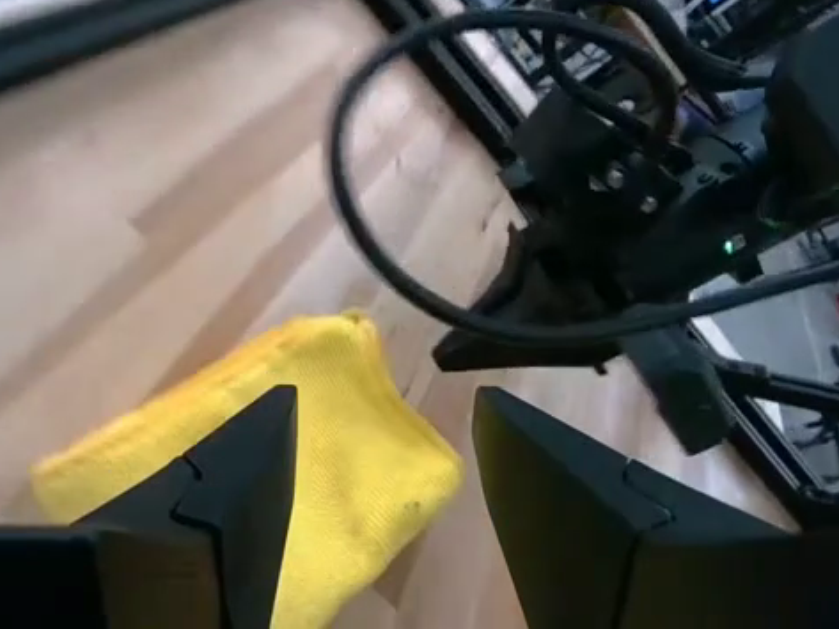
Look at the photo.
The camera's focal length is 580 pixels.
**Question:** Project the fingertip-to-yellow towel at <376, 461> vector onto the approach axis: how long is it, in centimeters? Leave out the unit.
**Answer:** 11.1

